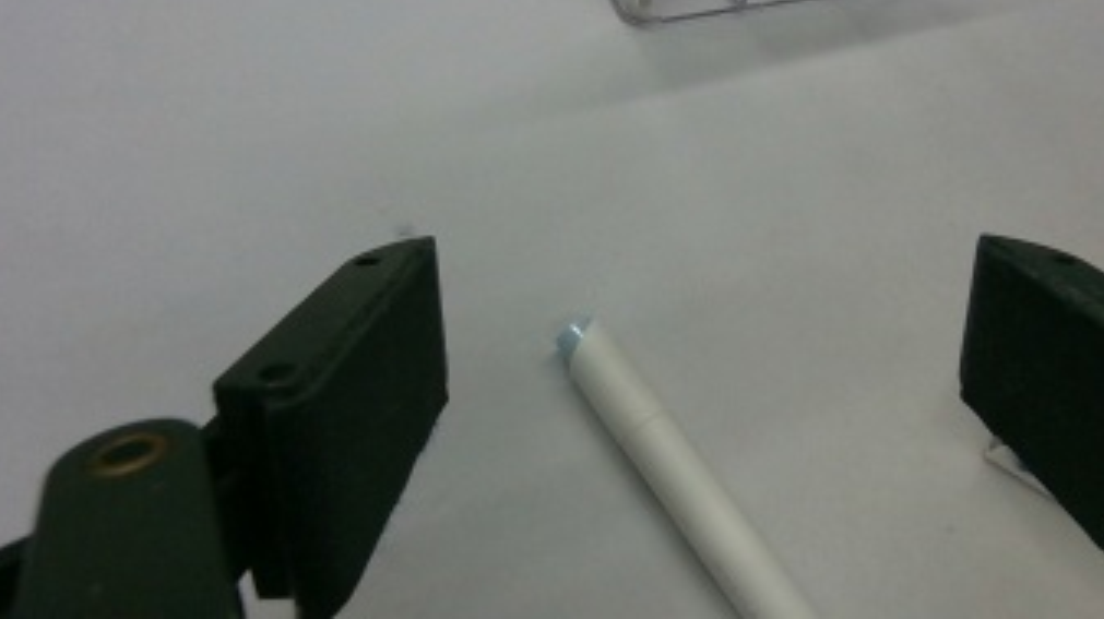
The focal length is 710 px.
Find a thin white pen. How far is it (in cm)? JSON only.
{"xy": [676, 473], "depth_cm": 15.0}
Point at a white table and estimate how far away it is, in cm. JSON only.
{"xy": [201, 47], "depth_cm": 19.4}
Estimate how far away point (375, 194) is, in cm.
18.1
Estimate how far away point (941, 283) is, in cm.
20.4
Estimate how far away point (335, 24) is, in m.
0.208
